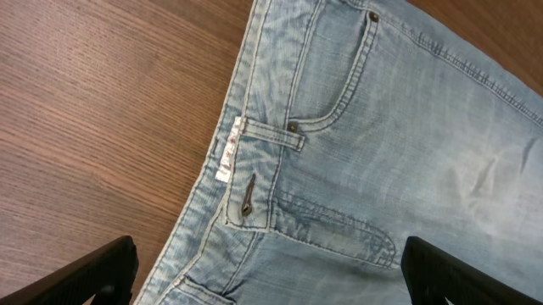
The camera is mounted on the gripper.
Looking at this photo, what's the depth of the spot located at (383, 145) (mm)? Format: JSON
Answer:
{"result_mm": 256}
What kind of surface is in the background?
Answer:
Brown wood-grain surface
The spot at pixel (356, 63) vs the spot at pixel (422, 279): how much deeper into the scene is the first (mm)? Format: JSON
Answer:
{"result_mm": 157}
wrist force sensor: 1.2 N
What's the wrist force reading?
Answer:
The wrist force sensor reads 1.2 N.
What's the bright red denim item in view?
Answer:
The denim item is light blue, not red, and looks like a pair of jeans or similar garment.
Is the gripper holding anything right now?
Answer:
Nothing, the jaws look open and empty
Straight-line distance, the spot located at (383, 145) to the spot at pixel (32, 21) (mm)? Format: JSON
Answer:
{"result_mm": 279}
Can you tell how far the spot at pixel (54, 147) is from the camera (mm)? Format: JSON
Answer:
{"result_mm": 183}
